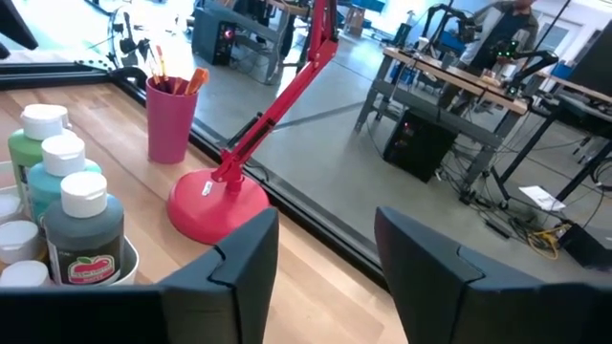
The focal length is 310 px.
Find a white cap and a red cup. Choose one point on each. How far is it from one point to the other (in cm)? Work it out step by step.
White cap: at (83, 184), depth ≈ 21.4 cm
Red cup: at (170, 108), depth ≈ 46.9 cm
Difference across the image ≈ 11.3 cm
Depth difference = 46.9 - 21.4 = 25.5 cm
Straight-line distance = sqrt(difference across the image^2 + depth difference^2) = sqrt(11.3^2 + 25.5^2) = 27.9 cm
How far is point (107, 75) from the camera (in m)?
0.682
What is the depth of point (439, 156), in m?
2.517
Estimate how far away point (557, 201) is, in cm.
266.1
